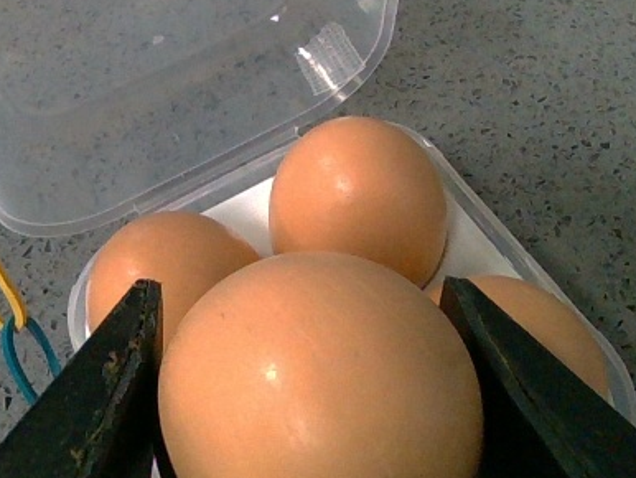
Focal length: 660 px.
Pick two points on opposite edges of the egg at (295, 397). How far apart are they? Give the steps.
True size ≈ 3.8 cm
Opposite edges: (159, 397), (480, 397)
Size in pixels = 480 − 159 = 321 px
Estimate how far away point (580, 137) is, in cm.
20.8
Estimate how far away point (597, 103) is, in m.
0.215
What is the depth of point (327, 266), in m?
0.082
